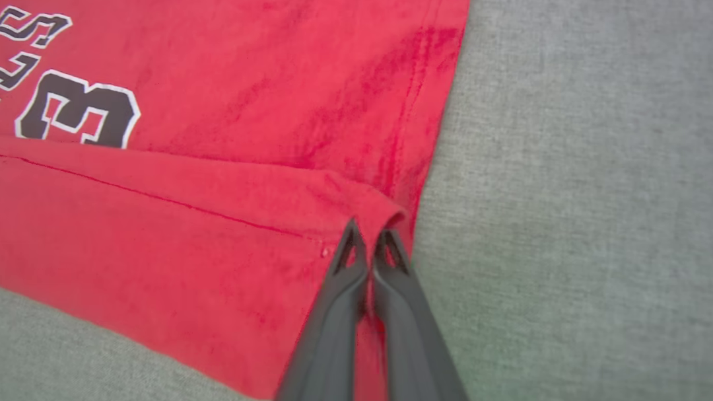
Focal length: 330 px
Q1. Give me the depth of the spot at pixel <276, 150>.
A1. 14.4 centimetres

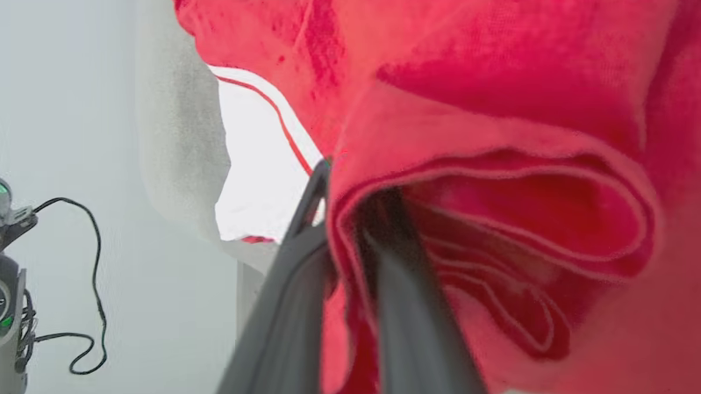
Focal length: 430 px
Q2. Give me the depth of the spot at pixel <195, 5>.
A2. 24.8 centimetres

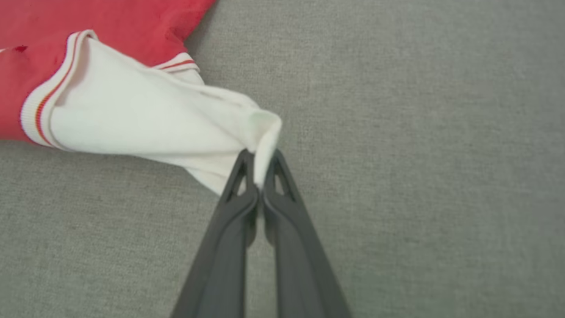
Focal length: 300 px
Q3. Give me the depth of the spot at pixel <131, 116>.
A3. 15.2 centimetres

